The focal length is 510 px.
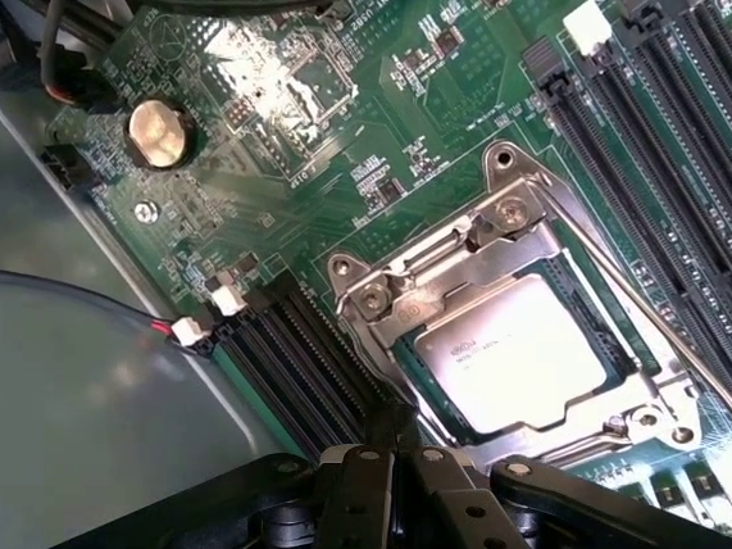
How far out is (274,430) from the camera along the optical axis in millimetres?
184

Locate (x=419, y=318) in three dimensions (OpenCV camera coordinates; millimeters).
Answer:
(16, 13, 148)

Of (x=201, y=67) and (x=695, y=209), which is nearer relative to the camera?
(x=695, y=209)

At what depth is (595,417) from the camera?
144 mm

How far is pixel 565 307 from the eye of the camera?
137mm

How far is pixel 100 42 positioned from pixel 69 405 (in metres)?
0.113

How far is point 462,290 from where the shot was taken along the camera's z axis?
14.3 cm

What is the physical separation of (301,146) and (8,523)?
11.9cm

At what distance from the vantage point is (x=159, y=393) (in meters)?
0.159

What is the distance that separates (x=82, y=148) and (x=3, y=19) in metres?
0.058

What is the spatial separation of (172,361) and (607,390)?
137mm

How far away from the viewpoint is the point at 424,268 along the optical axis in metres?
0.145

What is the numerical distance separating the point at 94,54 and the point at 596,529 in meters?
0.188

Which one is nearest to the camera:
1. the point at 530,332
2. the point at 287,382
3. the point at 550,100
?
the point at 550,100

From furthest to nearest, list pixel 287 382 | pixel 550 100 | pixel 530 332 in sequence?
1. pixel 287 382
2. pixel 530 332
3. pixel 550 100

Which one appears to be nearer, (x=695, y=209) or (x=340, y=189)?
(x=695, y=209)

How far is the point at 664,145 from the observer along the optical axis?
0.404 ft

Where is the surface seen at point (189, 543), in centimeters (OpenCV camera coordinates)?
(-3.0, 4.5, 8.2)

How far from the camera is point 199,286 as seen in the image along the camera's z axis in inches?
6.87

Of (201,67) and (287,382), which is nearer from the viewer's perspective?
(201,67)

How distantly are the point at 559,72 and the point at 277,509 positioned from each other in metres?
0.110

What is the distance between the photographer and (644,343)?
0.457ft

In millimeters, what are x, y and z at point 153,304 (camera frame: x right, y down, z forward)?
(-75, 11, 175)
